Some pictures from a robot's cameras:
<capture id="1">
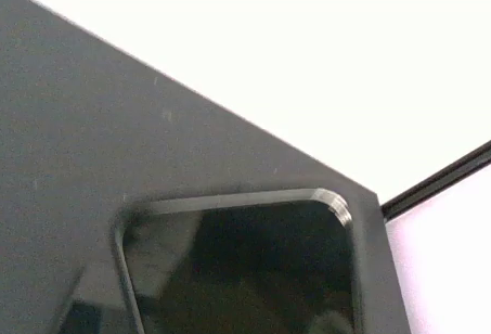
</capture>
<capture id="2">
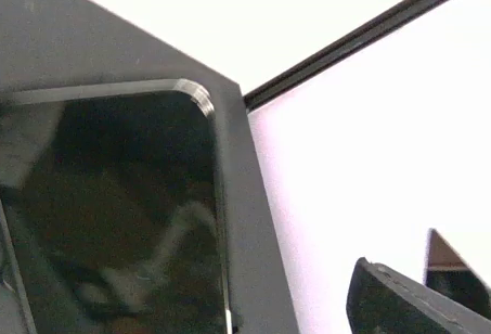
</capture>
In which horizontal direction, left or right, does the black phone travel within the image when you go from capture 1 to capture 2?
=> left
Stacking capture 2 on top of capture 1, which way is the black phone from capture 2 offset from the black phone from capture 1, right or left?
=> left
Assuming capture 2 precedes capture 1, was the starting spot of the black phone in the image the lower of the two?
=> no
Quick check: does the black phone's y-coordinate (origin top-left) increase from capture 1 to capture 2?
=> no
